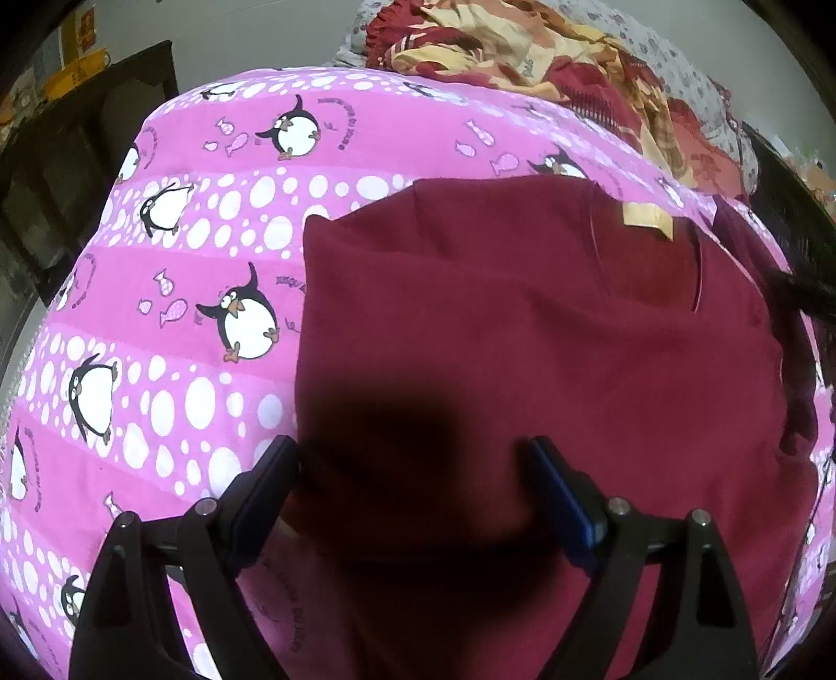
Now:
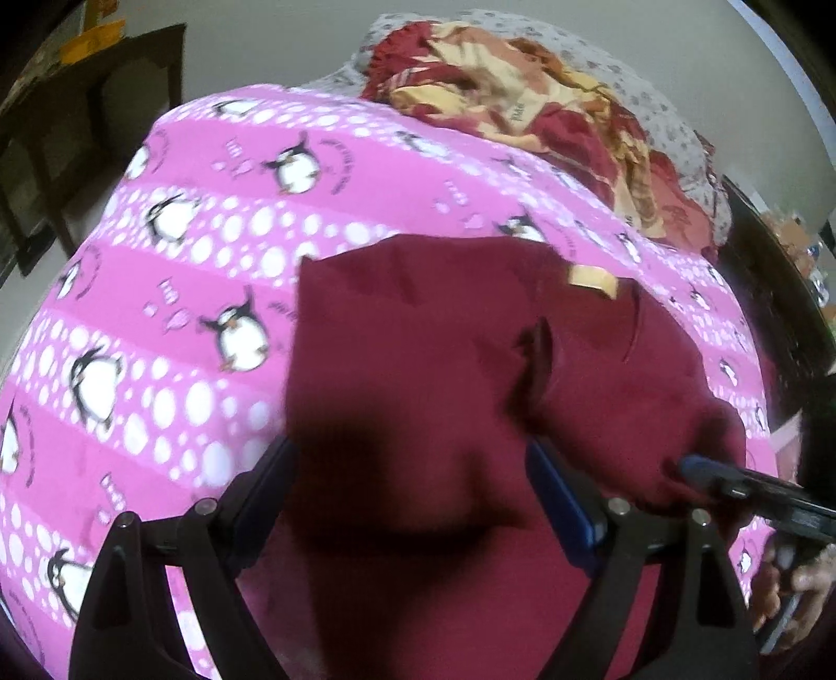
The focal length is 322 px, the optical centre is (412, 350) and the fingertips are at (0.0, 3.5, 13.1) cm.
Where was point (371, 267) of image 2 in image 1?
[391, 219]
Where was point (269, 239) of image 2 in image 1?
[271, 209]
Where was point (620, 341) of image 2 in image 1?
[686, 290]
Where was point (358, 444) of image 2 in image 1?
[382, 432]
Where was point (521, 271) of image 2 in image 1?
[568, 212]
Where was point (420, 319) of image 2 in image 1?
[454, 275]
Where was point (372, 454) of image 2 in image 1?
[400, 443]
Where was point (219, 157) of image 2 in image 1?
[211, 137]
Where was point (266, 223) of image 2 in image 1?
[266, 193]
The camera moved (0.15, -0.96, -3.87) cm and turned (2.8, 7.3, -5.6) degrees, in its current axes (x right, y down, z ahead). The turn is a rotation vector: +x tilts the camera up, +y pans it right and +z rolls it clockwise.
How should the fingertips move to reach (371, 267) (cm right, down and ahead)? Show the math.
In image 1: (391, 219)
Lens distortion: too large to triangulate
Estimated depth ≈ 20.4 cm
Right of the camera ≈ -2.7 cm
Down from the camera ≈ -5.4 cm
From the fingertips = (right, down, depth) - fingertips = (-2.7, -5.4, 20.4) - (0.0, 3.5, 13.1) = (-2.7, -8.9, 7.3) cm
Would the fingertips close on that exact spot? no
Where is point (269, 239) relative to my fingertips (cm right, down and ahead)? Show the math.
In image 1: (271, 209)
Lens distortion: too large to triangulate
Estimated depth ≈ 20.6 cm
Right of the camera ≈ -10.3 cm
Down from the camera ≈ -8.0 cm
From the fingertips = (right, down, depth) - fingertips = (-10.3, -8.0, 20.6) - (0.0, 3.5, 13.1) = (-10.3, -11.5, 7.5) cm
Would the fingertips close on that exact spot? no
